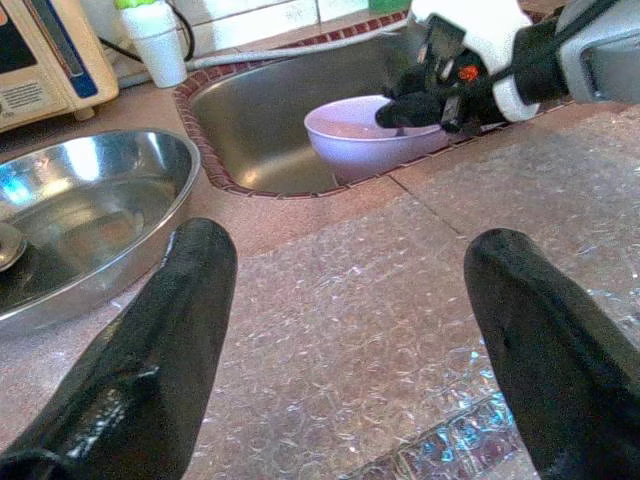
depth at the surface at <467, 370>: 147 mm.
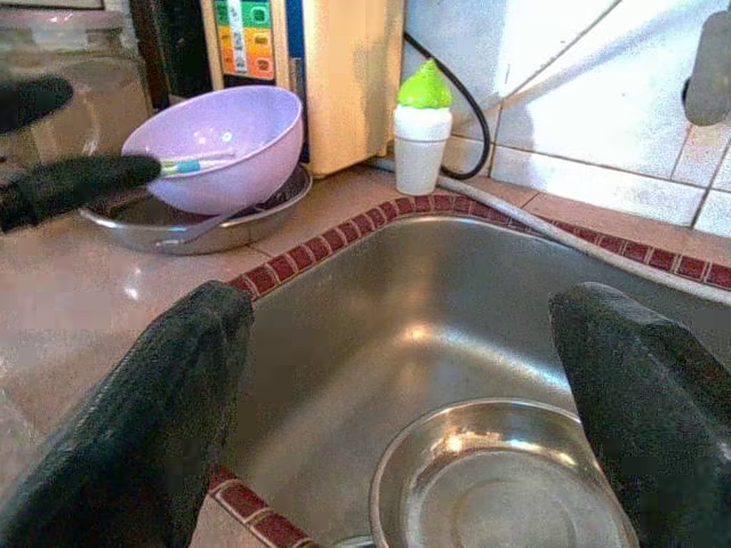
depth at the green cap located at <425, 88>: 396 mm.
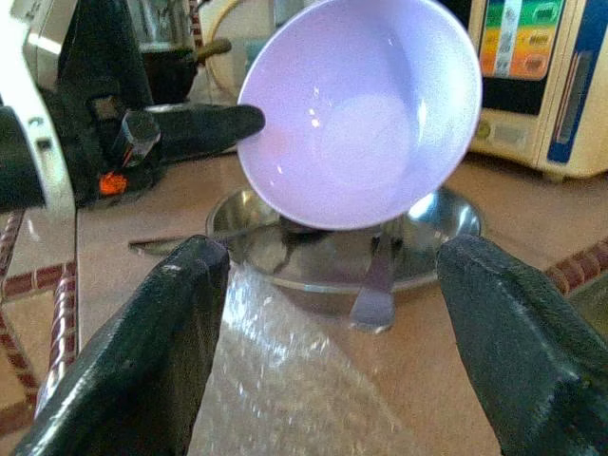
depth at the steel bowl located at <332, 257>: 273 mm.
